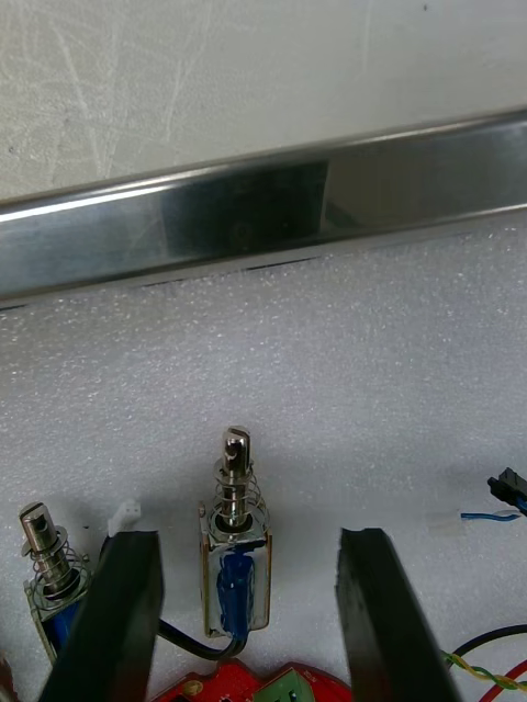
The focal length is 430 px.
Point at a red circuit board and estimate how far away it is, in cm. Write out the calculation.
Location: (233, 681)
Edges: (179, 681), (339, 681)
Size in pixels = 339 - 179 = 160 px
Physical size ~ 4.9 cm
Distance from the camera = focal length * physical size / size in pixels = 430 * 4.9 / 160 = 13.2 cm
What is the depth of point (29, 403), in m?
0.094
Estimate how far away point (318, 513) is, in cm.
10.9
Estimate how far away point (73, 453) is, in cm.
9.9
